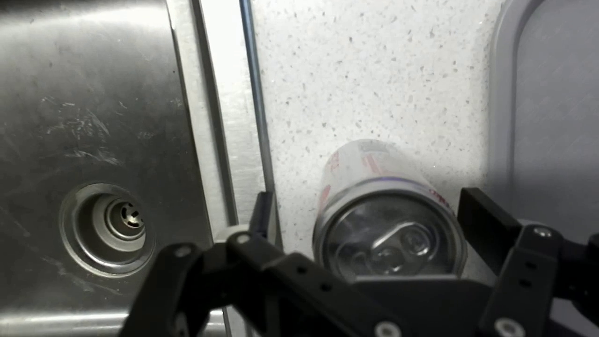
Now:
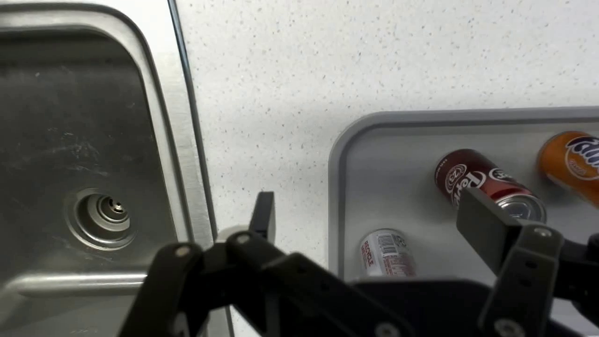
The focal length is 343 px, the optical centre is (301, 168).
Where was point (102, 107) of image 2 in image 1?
[112, 62]
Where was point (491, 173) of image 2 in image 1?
out of view
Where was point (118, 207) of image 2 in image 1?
[133, 219]
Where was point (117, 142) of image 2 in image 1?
[131, 112]
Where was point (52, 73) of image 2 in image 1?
[49, 15]
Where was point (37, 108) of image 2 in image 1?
[30, 71]
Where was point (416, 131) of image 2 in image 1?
out of view
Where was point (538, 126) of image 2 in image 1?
out of view
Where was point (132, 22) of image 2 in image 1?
out of view
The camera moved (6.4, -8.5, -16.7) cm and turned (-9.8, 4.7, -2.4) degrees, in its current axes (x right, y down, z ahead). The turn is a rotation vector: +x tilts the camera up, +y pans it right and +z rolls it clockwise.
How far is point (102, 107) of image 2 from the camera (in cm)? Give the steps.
Match in image 1: (112, 62)
Lens distortion: small
Corrected for the turn = (112, 62) rotated by (9.8, -4.7, 2.4) degrees = (63, -24)
Disparity in y = -24 − 107 = -131 px
Pixels from centre = -24 − 168 = -192 px
Depth = (focal length × move down − pixels from centre × move ahead) / disparity = (343 × (-8.5) − (-192) × (-16.7)) / (-131) = (-2915.5 − 3206.4) / (-131) = -6121.9 / (-131) = 46.7 cm
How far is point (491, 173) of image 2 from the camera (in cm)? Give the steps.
Match in image 1: out of view, so can't triangulate
Depth by eye ≈ 31.2 cm
